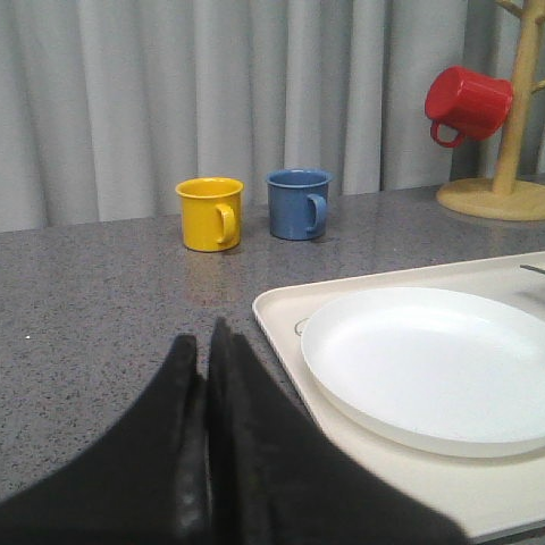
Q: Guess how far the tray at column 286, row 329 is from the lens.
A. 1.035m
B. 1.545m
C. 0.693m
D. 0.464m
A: D. 0.464m
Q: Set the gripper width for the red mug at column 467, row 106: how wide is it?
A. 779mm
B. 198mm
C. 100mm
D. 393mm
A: C. 100mm
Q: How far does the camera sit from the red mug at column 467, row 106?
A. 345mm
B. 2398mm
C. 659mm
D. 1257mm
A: C. 659mm
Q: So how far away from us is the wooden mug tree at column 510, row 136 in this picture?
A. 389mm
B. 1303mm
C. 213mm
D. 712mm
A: D. 712mm
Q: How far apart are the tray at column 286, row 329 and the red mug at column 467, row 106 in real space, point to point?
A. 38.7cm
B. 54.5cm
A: A. 38.7cm
